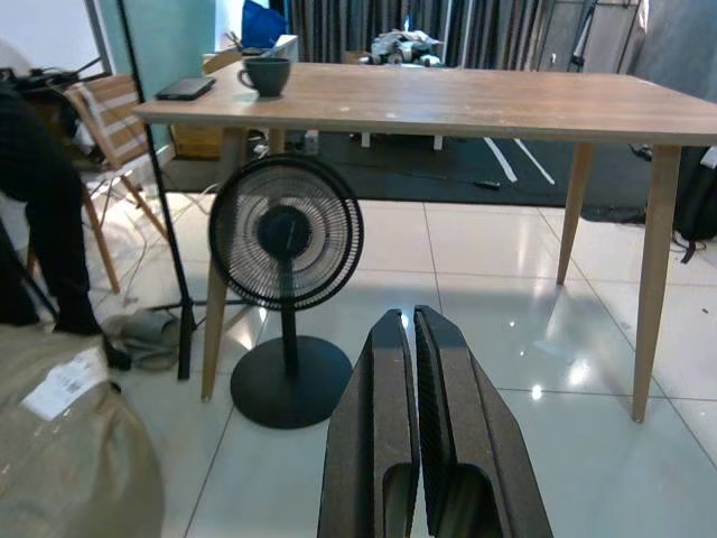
> How far from point (325, 173) is the dark mug located at (266, 75)?
Around 204 mm.
> Guess how far the dark mug located at (266, 75) is from the lens.
Around 823 mm.
> distance from camera to point (48, 391)?
Around 642 mm.
> Answer this for the image: point (546, 318) closer to the camera than point (251, 481)?
No.
> Which has the larger depth value, point (89, 318) or the black fan located at (285, 241)?
Point (89, 318).
> What depth does the camera see point (325, 173) at?
Around 883 mm.
> Please tell me the depth of point (305, 265) as seen from the camera.
Around 884 mm.
